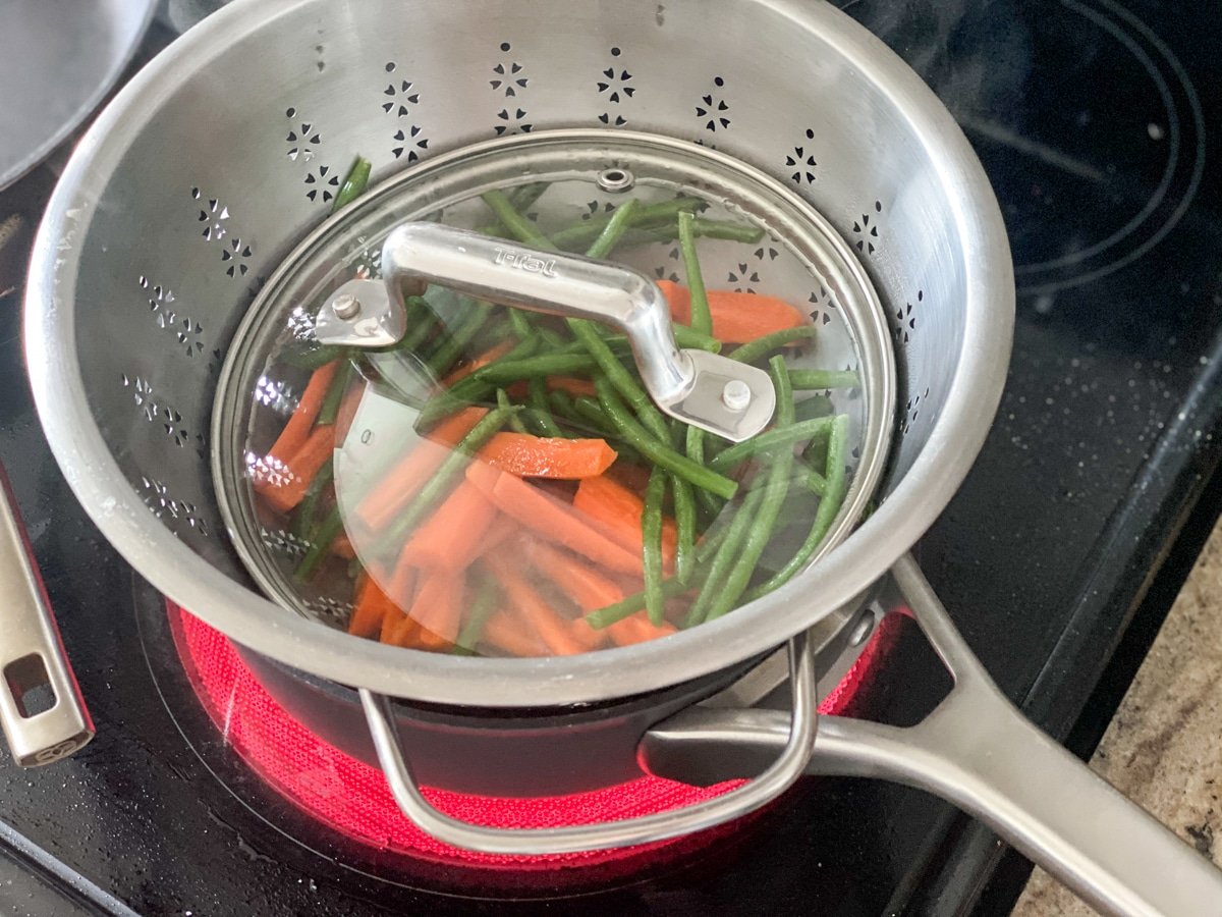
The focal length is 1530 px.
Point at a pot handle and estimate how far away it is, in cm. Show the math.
Pixel: (621, 827)
Edge pixels: (401, 809), (808, 758)
Size in the image = sqrt((808 - 401)^2 + (809 - 758)^2) = 410 px
Real size: about 10.6 cm
Distance from the camera = focal length * real size / size in the image = 1530 * 10.6 / 410 = 39.6 cm
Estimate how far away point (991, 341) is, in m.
0.409
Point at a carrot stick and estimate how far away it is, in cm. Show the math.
Pixel: (550, 518)
Edge pixels: (466, 469), (641, 573)
Size in the image = sqrt((641 - 466)^2 + (573 - 469)^2) = 204 px
Real size: about 6.1 cm
Distance from the camera = focal length * real size / size in the image = 1530 * 6.1 / 204 = 45.8 cm
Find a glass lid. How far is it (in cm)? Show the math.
Pixel: (551, 399)
Edge pixels: (214, 464), (884, 336)
Size in the image = sqrt((884 - 214)^2 + (464 - 336)^2) = 682 px
Real size: about 21.3 cm
Distance from the camera = focal length * real size / size in the image = 1530 * 21.3 / 682 = 47.8 cm
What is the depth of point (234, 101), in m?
0.483
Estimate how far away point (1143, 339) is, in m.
0.595
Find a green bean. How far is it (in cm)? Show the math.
Pixel: (766, 502)
Edge pixels: (717, 617), (783, 359)
Size in the image = sqrt((783 - 717)^2 + (617 - 359)^2) = 266 px
Real size: about 8.1 cm
Distance from the camera = focal length * real size / size in the image = 1530 * 8.1 / 266 = 46.6 cm
